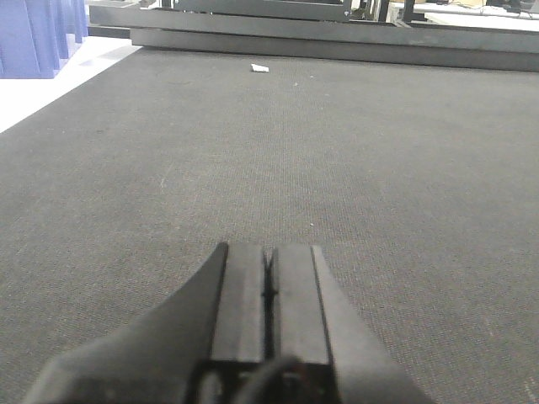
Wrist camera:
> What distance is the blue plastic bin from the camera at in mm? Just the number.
812
